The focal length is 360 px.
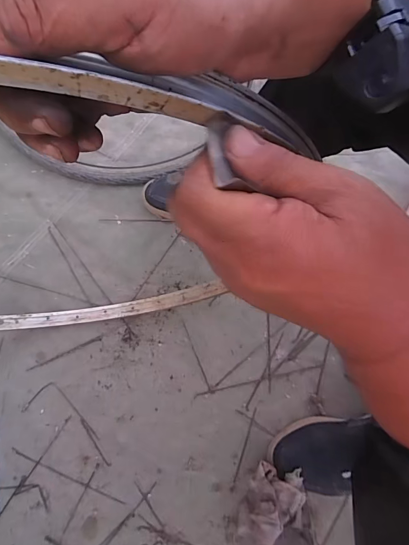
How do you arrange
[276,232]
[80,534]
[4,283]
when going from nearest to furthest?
[276,232] < [80,534] < [4,283]

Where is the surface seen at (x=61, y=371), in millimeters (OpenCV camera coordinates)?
(-245, 164, 626)

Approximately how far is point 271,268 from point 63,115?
102mm

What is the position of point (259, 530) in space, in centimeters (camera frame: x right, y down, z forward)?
(7.2, 34.7, 55.5)

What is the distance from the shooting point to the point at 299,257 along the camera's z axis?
14.8 centimetres

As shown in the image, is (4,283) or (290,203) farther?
(4,283)

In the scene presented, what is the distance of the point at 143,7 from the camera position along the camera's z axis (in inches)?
4.26

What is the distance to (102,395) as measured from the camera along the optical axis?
2.039 ft

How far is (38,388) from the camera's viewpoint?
61.3 centimetres

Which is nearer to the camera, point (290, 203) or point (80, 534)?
point (290, 203)

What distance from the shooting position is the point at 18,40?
0.10 meters

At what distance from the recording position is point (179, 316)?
2.201ft

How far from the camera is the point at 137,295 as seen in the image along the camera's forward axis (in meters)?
0.67

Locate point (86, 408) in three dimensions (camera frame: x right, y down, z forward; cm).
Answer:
(-19.5, 21.7, 61.4)

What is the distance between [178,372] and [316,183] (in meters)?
0.54

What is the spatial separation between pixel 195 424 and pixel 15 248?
1.479 ft

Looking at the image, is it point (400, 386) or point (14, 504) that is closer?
point (400, 386)

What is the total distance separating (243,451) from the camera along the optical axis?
636 mm

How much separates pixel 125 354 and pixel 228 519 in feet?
0.94

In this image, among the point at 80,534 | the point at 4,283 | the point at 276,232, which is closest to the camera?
the point at 276,232

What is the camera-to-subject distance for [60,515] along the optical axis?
57.5 centimetres

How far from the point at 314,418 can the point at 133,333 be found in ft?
1.08

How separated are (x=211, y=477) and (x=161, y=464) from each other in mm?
81
